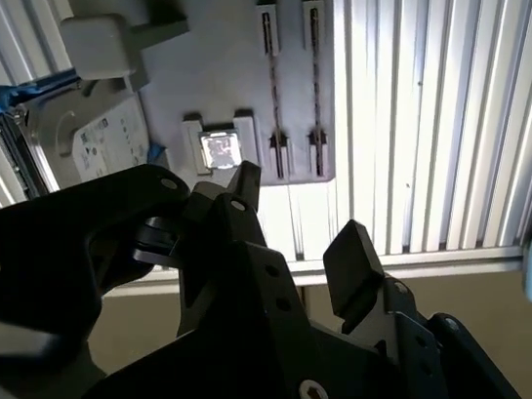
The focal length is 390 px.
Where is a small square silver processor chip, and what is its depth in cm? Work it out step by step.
Pixel: (220, 145)
Edges: (218, 131), (223, 169)
Span in pixels = sqrt((223 - 218)^2 + (169 - 131)^2) = 38 px
Real span ≈ 3.5 cm
Distance = focal length * real span / span in pixels = 390 * 3.5 / 38 = 35.9 cm
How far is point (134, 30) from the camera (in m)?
0.218
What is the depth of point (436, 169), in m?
0.375
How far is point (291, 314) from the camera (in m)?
0.078
